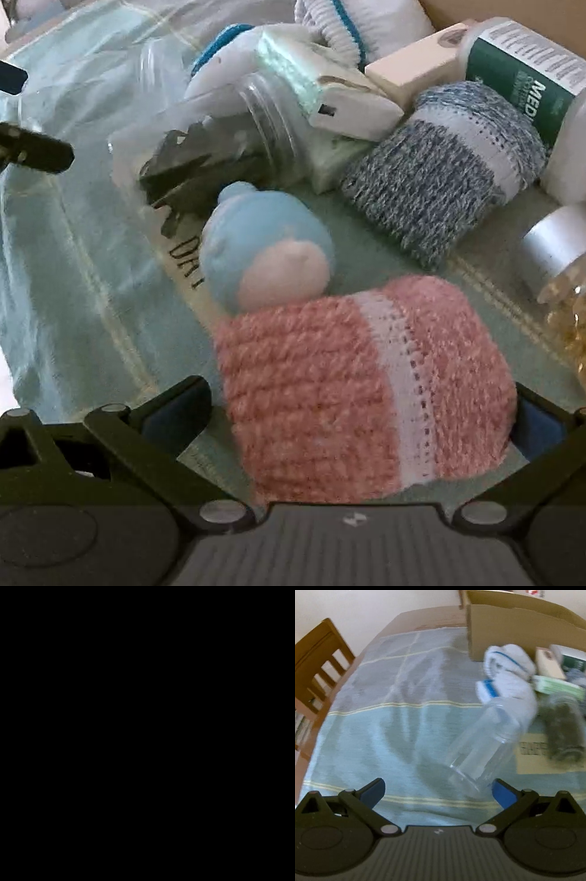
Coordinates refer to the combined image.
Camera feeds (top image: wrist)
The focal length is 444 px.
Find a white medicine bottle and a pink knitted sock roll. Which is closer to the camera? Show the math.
White medicine bottle: at (548, 94), depth: about 15.9 cm
Pink knitted sock roll: at (364, 391), depth: about 11.3 cm
Comparison: 11.3 < 15.9
Closer to the camera: pink knitted sock roll
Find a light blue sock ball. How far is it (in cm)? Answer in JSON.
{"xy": [269, 248], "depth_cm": 13.1}
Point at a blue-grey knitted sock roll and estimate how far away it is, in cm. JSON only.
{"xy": [441, 171], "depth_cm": 16.4}
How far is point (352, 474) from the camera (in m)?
0.111
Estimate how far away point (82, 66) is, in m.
0.263
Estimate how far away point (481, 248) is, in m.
0.184
